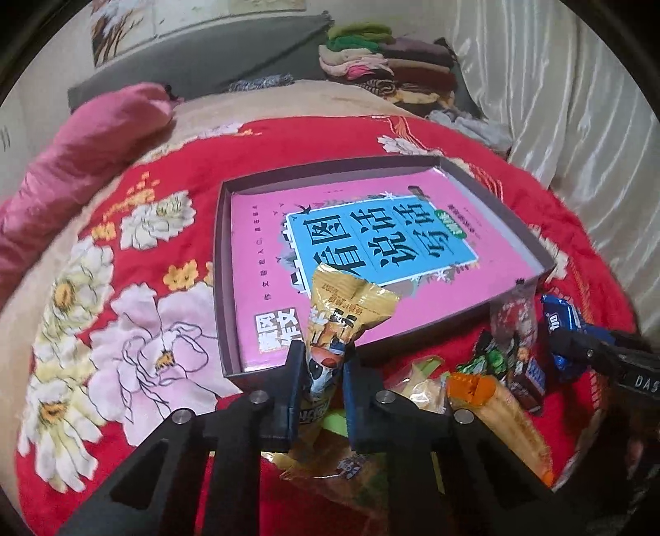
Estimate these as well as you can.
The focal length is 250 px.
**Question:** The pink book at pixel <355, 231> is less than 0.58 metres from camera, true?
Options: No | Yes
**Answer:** Yes

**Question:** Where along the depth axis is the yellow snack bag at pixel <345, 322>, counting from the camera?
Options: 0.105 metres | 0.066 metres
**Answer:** 0.105 metres

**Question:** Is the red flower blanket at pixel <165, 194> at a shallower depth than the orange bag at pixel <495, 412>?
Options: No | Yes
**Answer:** No

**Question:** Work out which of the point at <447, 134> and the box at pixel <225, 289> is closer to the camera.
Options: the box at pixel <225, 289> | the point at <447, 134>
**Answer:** the box at pixel <225, 289>

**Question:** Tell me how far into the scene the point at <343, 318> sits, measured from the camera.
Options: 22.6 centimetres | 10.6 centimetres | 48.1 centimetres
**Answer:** 10.6 centimetres

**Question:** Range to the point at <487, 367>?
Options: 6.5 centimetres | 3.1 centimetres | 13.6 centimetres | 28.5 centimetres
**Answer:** 13.6 centimetres

